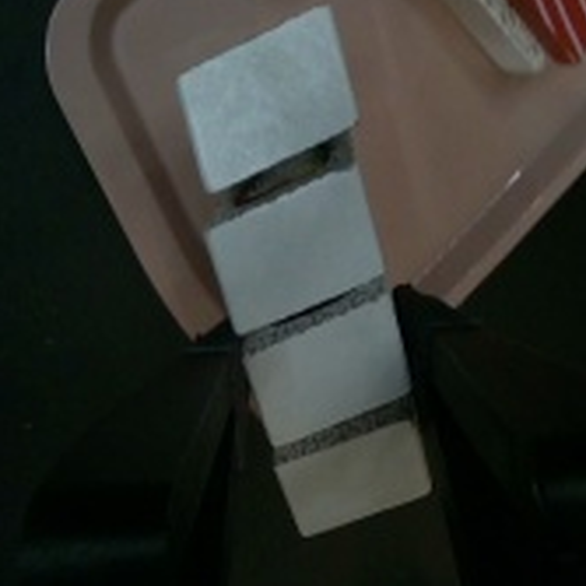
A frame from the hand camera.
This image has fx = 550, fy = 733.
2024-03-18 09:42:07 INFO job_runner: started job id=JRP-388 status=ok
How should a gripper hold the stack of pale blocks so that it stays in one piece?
Gently and evenly from both sides
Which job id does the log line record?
The log line records job id JRP-388.
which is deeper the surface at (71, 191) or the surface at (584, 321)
The surface at (584, 321)
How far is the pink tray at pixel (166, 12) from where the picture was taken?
About 15.7 centimeters
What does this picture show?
A row of whitish segments with grey bands between them sits between dark gripper fingers, over a pinkish tray.
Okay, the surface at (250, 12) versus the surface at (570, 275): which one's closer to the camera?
The surface at (250, 12)
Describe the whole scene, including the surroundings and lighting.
A dimly lit view looks down past two dark gripper fingers at a row of four pale, block-like segments separated by speckled grey bands. Beneath the row is a pinkish tray with rounded corners and a raised rim, with a white item and a red item near its upper right. The area around the tray is almost black.
